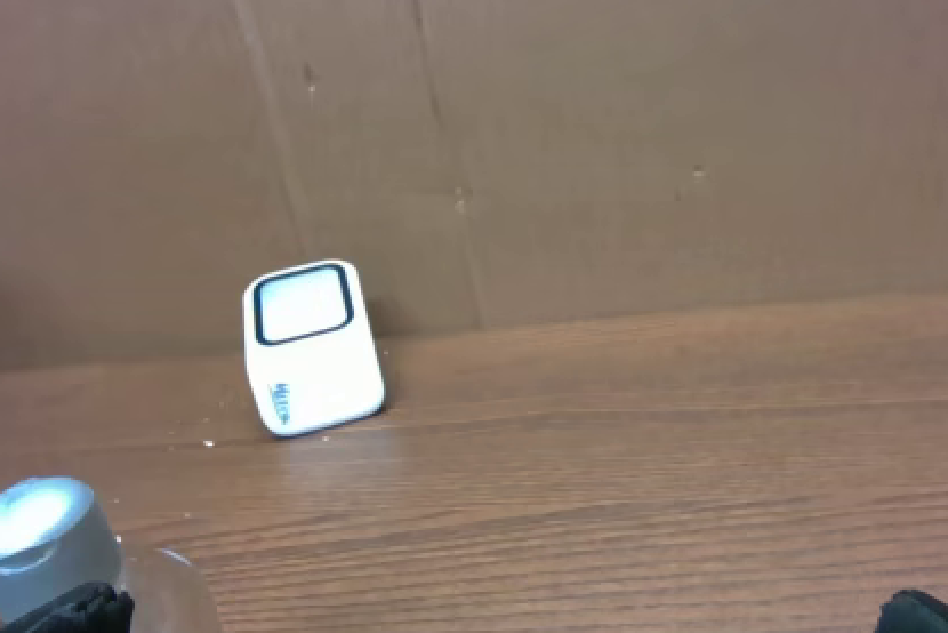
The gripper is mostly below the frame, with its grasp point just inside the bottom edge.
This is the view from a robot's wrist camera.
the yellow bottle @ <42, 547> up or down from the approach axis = down
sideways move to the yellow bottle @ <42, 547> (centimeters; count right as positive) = -11.6
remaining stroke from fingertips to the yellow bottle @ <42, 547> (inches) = 2.7
